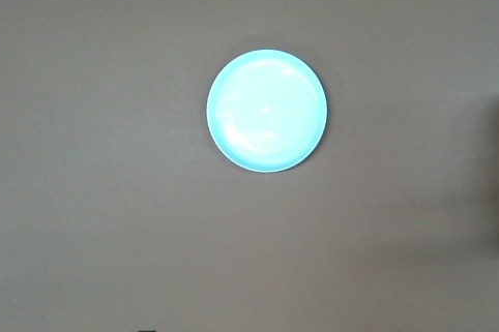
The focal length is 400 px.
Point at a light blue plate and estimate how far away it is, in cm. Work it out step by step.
Pixel: (267, 109)
Edges: (267, 50), (267, 172)
Size in the image = 172 - 50 = 122 px
True size ~ 18.5 cm
Distance = focal length * true size / size in the image = 400 * 18.5 / 122 = 60.7 cm
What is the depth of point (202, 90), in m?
0.633
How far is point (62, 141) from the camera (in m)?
0.652
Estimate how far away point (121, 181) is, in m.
0.655
